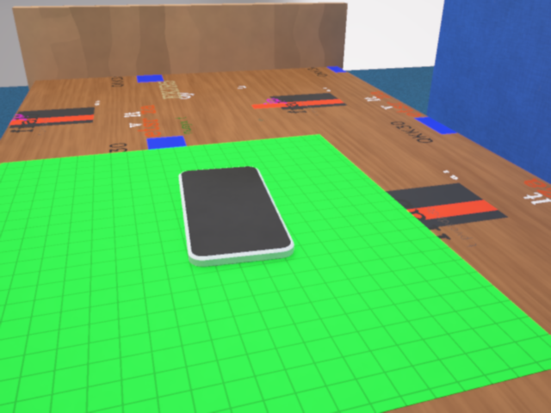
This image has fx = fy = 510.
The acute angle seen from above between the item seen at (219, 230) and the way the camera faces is 13°.
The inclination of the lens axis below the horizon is 27°.
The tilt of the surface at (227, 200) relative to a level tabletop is 0°.
